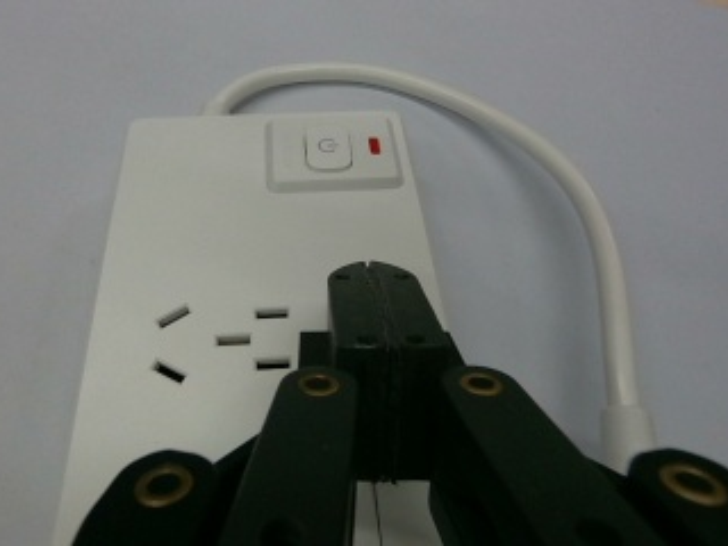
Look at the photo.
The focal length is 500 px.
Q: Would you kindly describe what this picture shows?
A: A black gripper with its jaws closed is held over a white power strip that has a socket, a switch, a red indicator and a curved white cable.
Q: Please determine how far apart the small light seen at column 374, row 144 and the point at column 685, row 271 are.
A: The segment joining the small light seen at column 374, row 144 and the point at column 685, row 271 has a length of 0.11 m.
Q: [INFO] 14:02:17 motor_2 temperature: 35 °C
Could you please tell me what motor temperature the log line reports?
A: The log line reports a motor temperature of 35 °C.
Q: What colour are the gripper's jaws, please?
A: Black
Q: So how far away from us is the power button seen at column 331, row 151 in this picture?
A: Looking through the camera, the power button seen at column 331, row 151 is about 0.15 m away.
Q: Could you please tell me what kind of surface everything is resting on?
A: A plain, pale grey surface
